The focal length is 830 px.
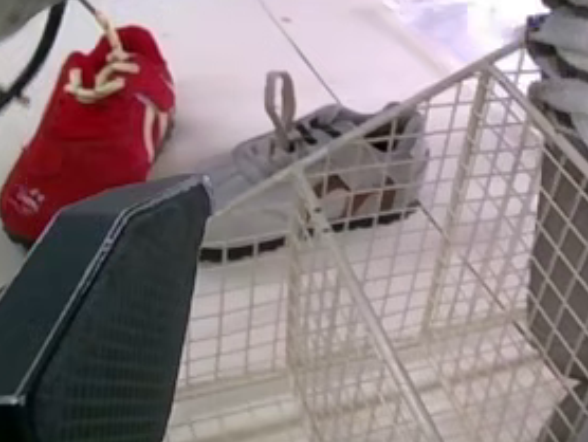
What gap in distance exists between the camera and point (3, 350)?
0.220 ft

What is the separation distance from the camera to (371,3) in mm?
734

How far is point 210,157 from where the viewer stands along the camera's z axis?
542 millimetres

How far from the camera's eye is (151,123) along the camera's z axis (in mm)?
504

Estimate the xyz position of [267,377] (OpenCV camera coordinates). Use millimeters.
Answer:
(-12, 72, 401)

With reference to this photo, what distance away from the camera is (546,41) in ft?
0.719

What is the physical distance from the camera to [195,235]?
0.328ft

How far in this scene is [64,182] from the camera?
45.3cm

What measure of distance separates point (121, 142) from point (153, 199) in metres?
0.393

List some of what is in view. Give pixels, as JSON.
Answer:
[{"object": "small grey shoe", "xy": [311, 170]}]

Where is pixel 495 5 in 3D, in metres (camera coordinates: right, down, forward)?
(0.181, -0.198, 0.737)

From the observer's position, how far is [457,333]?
0.410m
